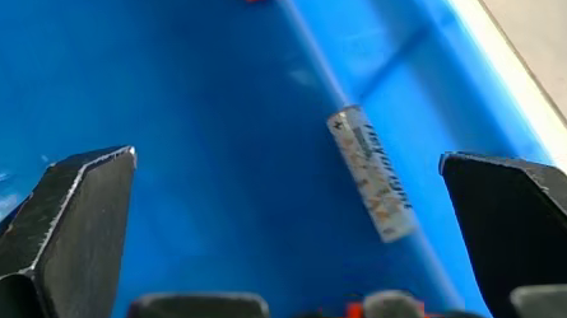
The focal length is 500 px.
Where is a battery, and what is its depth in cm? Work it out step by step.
Position in the image: (372, 173)
Edges: (343, 110), (403, 237)
Apparent size = sqrt((403 - 343)**2 + (237 - 110)**2) = 140 px
True size ~ 4.6 cm
Depth = focal length * true size / apparent size = 500 * 4.6 / 140 = 16.4 cm
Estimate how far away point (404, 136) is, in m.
0.179
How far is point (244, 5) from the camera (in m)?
0.188
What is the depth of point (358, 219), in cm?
16.8
